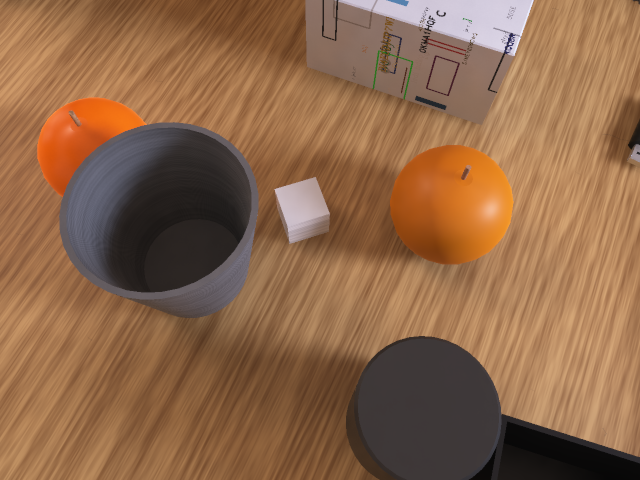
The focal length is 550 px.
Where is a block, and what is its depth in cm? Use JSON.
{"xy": [302, 210], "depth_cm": 30.2}
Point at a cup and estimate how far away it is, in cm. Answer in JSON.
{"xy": [163, 218], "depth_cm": 31.2}
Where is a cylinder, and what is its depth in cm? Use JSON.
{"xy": [424, 412], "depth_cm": 21.7}
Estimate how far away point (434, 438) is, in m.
0.213
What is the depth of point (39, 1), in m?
0.393
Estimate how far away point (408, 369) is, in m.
0.224
